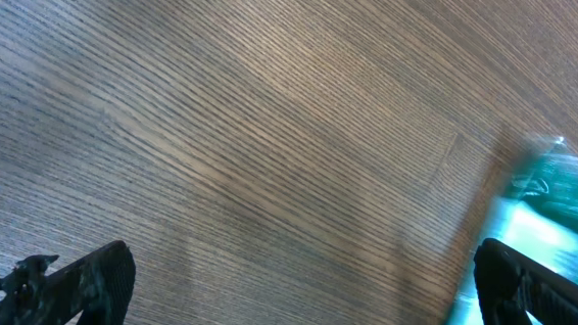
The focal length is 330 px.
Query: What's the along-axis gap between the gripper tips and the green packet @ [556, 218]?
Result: Around 107 millimetres.
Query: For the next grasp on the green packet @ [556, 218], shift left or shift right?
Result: Right.
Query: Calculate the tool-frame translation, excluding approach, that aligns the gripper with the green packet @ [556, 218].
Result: 169 millimetres to the right, 72 millimetres down.
